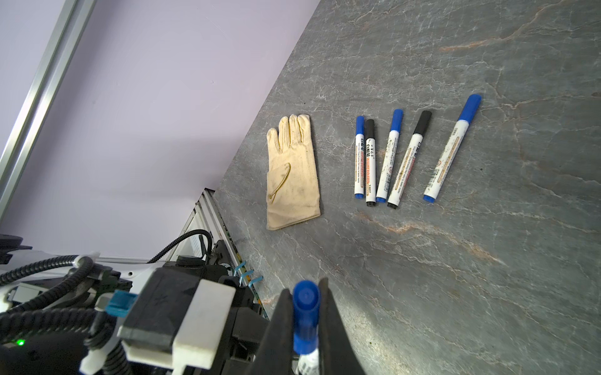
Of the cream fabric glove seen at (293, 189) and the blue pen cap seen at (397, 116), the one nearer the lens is the blue pen cap.
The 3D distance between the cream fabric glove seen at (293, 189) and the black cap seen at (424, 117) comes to 10in.
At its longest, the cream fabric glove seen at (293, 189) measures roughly 9in.
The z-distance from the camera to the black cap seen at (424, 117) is 12in.
